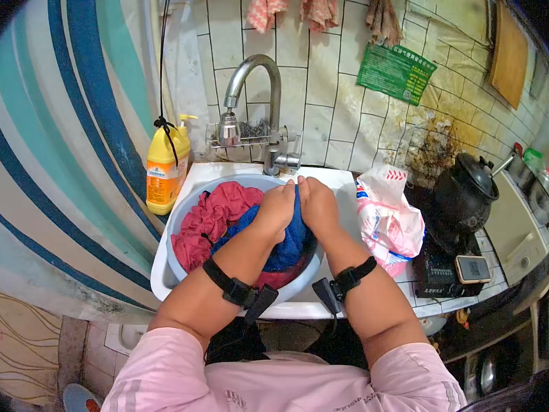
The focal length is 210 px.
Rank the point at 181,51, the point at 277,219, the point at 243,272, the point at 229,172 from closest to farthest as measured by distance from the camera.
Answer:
the point at 243,272, the point at 277,219, the point at 181,51, the point at 229,172

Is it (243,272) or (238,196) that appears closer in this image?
(243,272)

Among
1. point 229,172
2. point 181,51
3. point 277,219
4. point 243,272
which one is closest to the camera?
point 243,272

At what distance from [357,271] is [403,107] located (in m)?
0.46

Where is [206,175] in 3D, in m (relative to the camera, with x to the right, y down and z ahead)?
(-0.194, -0.088, 0.582)

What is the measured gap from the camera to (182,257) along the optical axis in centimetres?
37.4

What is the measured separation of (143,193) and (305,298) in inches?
17.73

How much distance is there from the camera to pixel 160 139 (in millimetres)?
392

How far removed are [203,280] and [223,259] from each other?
0.04m

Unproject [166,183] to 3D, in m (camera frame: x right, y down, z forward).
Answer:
(-0.255, -0.054, 0.452)

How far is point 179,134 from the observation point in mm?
469

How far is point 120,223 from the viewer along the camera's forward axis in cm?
34.5

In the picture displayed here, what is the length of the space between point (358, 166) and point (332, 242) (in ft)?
1.15

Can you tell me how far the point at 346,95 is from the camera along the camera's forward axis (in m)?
0.45

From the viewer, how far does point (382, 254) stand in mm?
412

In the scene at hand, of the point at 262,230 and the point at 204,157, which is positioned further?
the point at 204,157

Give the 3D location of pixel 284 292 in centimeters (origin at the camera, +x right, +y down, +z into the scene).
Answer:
(1.9, 16.0, 37.1)

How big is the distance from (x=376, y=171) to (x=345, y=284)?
25.3cm

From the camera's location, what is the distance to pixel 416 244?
0.41m

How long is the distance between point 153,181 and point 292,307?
16.00 inches

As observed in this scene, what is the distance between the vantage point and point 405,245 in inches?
17.15

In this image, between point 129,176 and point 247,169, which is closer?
point 129,176

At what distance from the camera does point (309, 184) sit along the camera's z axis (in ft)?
1.27
